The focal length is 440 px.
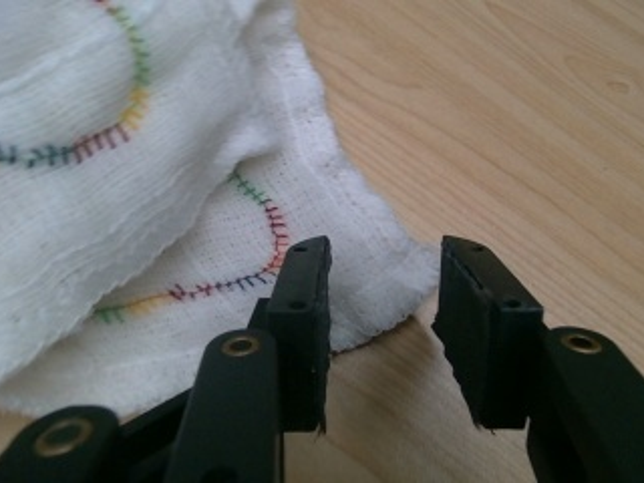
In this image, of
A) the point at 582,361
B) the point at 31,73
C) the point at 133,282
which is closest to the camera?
the point at 582,361

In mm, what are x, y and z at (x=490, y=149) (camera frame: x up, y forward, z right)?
(31, 143, 56)

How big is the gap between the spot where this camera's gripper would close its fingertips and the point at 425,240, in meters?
0.021

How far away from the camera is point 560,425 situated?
0.060 meters

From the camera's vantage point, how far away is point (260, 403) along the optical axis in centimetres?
5.5

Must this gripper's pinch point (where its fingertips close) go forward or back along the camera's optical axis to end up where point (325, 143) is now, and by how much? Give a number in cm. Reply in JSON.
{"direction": "forward", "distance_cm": 2.0}

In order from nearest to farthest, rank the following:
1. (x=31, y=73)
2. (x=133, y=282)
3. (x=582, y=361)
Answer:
(x=582, y=361) → (x=133, y=282) → (x=31, y=73)

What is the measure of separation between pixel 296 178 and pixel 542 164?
8.4 cm

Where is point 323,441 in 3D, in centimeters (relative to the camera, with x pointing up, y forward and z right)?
(-4.6, 10.0, 0.0)

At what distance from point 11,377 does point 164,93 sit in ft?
0.268

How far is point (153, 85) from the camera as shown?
129mm

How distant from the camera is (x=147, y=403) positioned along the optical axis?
85 mm

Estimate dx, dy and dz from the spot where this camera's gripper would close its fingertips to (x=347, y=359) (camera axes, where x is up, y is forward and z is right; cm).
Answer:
(-2.3, -0.3, -1.0)

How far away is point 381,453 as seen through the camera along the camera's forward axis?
100 millimetres

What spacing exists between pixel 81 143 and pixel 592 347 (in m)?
0.127

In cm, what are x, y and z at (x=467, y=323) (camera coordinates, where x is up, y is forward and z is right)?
(-1.5, 7.7, 2.6)

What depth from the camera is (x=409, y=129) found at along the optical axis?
0.142 m

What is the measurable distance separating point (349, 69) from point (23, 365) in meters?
0.123

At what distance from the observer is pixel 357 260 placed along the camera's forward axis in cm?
10.0

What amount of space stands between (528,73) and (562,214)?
61 millimetres

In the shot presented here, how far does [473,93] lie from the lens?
0.501 feet

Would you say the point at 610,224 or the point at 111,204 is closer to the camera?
the point at 111,204

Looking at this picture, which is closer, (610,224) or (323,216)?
(323,216)

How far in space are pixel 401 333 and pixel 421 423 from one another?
0.022 meters

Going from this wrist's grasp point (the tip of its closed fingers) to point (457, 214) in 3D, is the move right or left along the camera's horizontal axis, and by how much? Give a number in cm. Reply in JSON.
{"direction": "right", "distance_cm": 2.5}

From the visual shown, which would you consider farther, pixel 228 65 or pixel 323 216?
pixel 228 65

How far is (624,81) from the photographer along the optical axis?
0.550ft
